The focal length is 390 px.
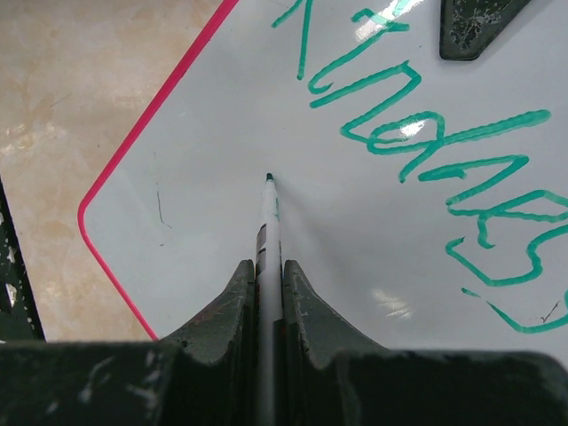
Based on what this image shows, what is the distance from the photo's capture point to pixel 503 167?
5.44 inches

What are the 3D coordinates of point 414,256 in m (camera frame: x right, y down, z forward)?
(0.055, 0.019, 0.163)

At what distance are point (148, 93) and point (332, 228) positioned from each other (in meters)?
0.23

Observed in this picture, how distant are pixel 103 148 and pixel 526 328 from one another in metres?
0.31

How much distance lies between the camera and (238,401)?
51 mm

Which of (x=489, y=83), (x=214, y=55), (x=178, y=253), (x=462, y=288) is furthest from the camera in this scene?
(x=178, y=253)

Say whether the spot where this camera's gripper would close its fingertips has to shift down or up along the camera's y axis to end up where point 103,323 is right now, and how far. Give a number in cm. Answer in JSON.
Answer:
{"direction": "down", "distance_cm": 6.5}

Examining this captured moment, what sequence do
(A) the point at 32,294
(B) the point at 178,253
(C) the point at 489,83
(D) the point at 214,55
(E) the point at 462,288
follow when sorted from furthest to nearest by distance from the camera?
(A) the point at 32,294
(B) the point at 178,253
(D) the point at 214,55
(E) the point at 462,288
(C) the point at 489,83

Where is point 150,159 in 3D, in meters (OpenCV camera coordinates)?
(-0.078, -0.031, 0.224)

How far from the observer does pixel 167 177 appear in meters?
0.22

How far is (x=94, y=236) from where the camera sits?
273 mm

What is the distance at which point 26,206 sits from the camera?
0.30 meters

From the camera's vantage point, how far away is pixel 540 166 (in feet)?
0.43

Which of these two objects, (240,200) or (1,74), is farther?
(1,74)

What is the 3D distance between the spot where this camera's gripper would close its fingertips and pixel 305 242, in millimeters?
43

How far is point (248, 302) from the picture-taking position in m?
0.10

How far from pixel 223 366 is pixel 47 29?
37.9 cm

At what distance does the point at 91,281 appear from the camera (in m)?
0.30

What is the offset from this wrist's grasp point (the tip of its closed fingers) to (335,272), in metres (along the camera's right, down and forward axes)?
(0.029, 0.007, 0.035)

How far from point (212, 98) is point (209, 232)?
73 millimetres

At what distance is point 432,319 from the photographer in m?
0.17

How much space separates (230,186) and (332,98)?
0.07 metres

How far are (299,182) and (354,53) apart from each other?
0.06 meters

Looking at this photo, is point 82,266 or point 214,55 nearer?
point 214,55

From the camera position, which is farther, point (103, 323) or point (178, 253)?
point (103, 323)

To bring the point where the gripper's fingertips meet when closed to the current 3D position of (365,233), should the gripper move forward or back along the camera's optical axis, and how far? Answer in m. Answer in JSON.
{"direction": "forward", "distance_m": 0.022}

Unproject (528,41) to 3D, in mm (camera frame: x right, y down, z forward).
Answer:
(79, -56, 123)
